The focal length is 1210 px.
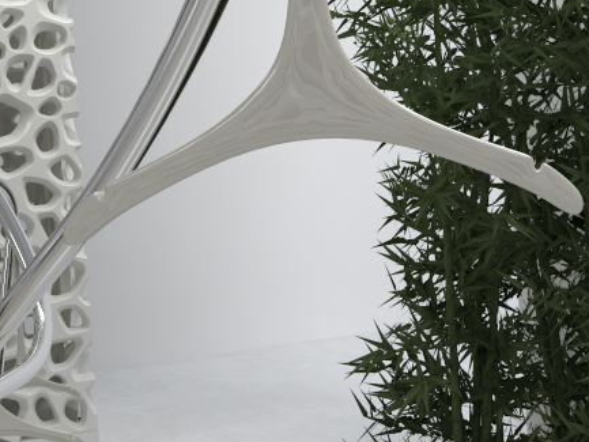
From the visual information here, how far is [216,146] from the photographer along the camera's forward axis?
973 mm

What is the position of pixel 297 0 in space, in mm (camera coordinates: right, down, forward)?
(2, -175, 955)

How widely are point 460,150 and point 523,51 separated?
2523mm

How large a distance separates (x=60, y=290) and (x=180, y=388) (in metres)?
1.55

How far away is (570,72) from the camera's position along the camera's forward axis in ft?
11.7

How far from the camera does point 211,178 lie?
841 cm

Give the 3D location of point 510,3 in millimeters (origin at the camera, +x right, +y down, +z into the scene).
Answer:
(647, -652, 3545)

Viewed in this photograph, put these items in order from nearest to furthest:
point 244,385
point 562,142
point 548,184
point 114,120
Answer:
point 548,184, point 562,142, point 244,385, point 114,120

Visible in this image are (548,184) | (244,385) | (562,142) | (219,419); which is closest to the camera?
(548,184)

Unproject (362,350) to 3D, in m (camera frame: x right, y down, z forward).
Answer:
(0.46, 0.85, 8.11)

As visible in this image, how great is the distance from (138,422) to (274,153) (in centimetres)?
262

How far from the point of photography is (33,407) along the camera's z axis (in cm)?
589

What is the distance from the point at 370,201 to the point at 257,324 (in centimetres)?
119

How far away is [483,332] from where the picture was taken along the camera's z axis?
11.9ft

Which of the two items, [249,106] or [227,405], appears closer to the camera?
[249,106]

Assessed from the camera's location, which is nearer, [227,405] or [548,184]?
[548,184]

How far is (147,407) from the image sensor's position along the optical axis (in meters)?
6.88

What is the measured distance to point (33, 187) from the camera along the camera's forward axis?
689 centimetres

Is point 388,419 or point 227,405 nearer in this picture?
point 388,419

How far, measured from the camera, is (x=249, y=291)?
28.0 ft

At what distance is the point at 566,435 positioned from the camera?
325cm

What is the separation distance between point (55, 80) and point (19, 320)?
352cm

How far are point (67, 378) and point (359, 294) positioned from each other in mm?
3273
